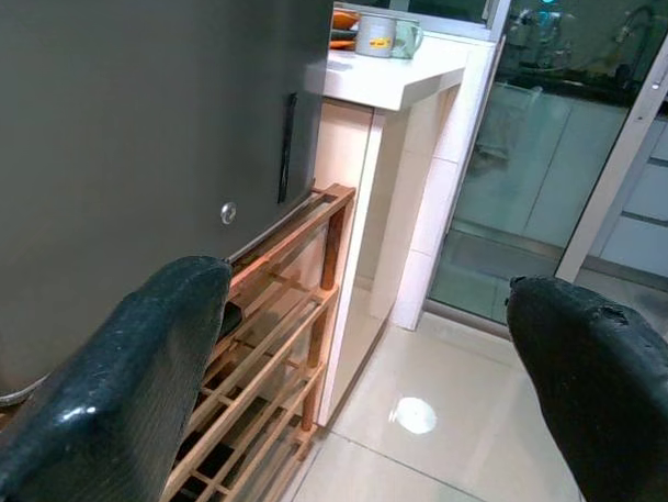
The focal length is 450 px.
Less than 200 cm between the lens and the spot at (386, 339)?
Yes
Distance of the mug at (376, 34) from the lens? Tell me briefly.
Close to 89.7 cm.
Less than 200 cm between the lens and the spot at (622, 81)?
Yes
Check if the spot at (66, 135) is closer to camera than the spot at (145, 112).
Yes
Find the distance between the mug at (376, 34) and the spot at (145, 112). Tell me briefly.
74.0 cm or so.
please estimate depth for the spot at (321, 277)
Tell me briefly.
74.9 cm from the camera.
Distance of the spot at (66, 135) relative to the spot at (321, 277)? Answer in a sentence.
It comes to 53.6 cm.
